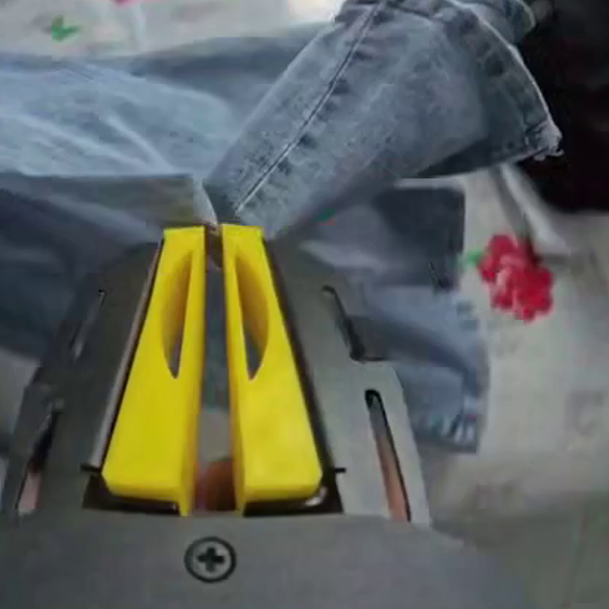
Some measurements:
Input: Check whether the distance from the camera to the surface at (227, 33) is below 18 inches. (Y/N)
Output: Y
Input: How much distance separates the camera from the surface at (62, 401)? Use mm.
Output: That's 66 millimeters.
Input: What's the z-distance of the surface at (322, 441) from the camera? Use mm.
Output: Looks like 71 millimeters.
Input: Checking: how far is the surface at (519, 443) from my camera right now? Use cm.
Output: Roughly 29.6 centimeters from the viewpoint.
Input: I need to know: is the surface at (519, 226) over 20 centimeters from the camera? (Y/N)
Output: Y
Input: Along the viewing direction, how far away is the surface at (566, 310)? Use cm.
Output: The surface at (566, 310) sits about 32.4 centimeters away.
